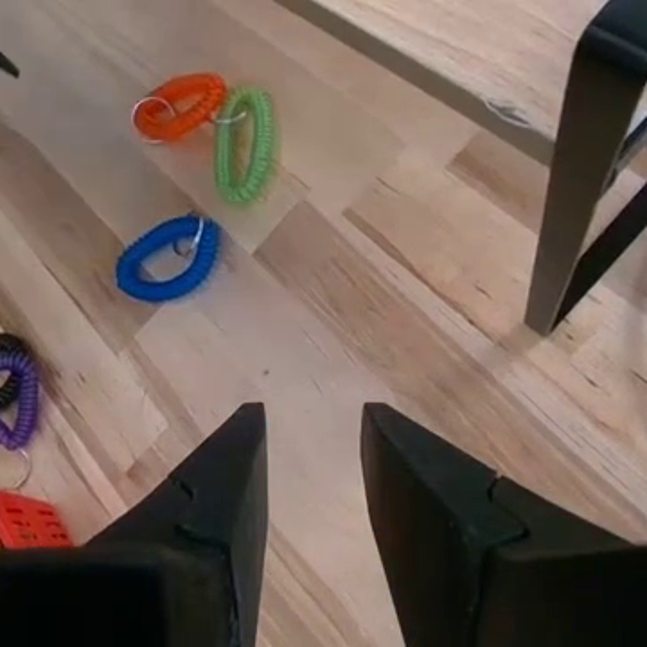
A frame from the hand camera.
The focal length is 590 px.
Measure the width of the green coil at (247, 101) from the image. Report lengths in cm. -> approximately 3.1 cm
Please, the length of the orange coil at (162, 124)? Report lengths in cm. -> approximately 5.6 cm
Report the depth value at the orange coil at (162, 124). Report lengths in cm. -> approximately 32.1 cm
